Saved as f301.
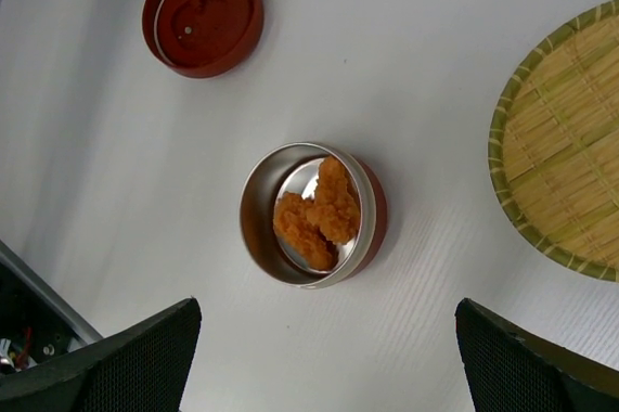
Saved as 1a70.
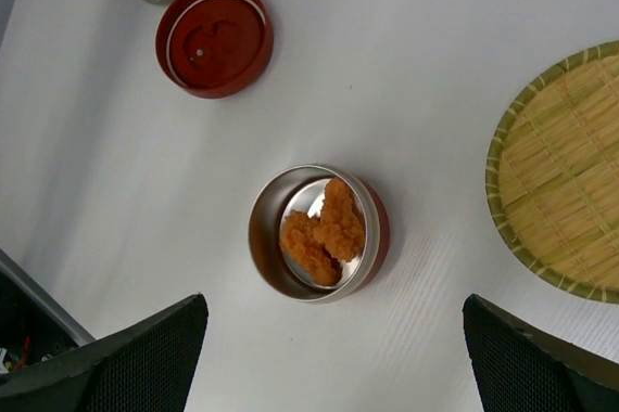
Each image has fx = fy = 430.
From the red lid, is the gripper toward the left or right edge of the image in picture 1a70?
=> right
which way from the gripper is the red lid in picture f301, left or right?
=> left
